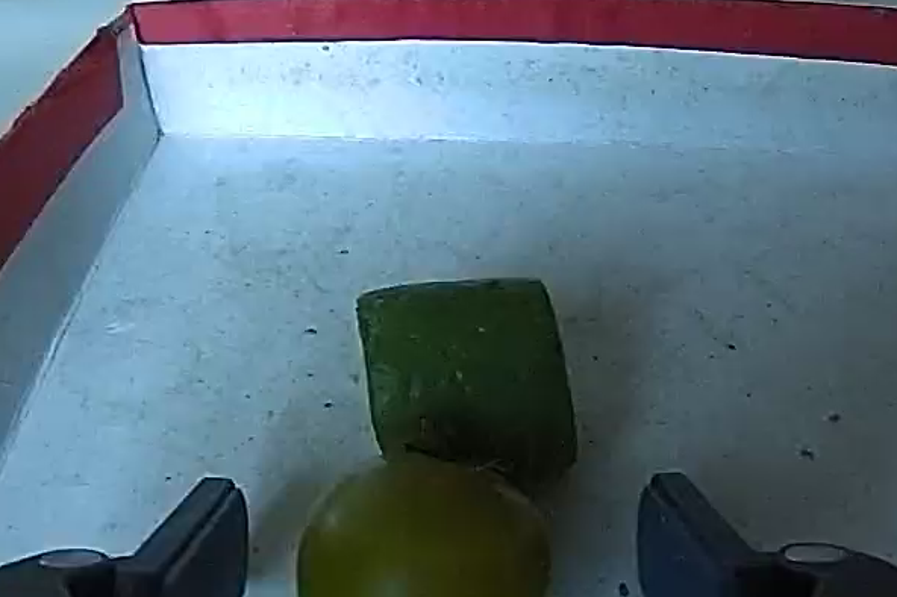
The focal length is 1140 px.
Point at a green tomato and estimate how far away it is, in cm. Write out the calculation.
Pixel: (418, 559)
Edges: (297, 581), (546, 581)
Size in pixels = 546 - 297 = 249 px
Actual size ≈ 3.2 cm
Depth = focal length * actual size / size in pixels = 1140 * 3.2 / 249 = 14.7 cm
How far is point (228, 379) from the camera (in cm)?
20.0
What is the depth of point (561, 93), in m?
0.240
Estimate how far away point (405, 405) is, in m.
0.158
